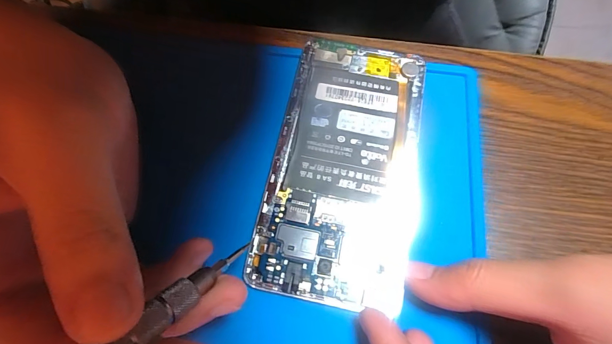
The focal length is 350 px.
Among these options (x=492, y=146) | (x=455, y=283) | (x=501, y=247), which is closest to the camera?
(x=455, y=283)

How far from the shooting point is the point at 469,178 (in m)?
0.177

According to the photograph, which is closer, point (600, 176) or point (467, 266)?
point (467, 266)

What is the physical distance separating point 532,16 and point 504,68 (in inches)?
14.73

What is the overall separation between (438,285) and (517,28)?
49.6 cm

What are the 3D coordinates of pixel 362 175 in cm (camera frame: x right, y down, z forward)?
(2.8, 0.2, 17.2)

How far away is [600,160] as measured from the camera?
0.182 m

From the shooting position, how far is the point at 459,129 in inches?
7.53

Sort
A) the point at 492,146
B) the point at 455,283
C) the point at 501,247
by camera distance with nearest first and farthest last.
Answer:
the point at 455,283 → the point at 501,247 → the point at 492,146

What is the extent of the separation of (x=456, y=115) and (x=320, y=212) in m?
0.099

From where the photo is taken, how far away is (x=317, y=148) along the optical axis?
0.585ft

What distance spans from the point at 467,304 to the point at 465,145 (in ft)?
0.287

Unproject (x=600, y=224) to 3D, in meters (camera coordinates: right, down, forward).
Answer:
(0.145, 0.026, 0.171)

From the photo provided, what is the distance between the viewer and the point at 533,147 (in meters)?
0.185

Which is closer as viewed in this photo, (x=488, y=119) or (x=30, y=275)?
(x=30, y=275)

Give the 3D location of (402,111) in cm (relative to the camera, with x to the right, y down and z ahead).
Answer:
(5.1, -3.2, 18.3)

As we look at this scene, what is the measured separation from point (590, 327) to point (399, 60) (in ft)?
0.482

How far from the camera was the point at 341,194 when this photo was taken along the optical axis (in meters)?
0.166

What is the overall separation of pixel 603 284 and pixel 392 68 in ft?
0.441

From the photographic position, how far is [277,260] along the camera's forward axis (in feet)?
0.506

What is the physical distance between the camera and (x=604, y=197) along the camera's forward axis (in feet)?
0.575

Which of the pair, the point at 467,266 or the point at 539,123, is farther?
the point at 539,123

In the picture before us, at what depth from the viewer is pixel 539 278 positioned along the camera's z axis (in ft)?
0.388
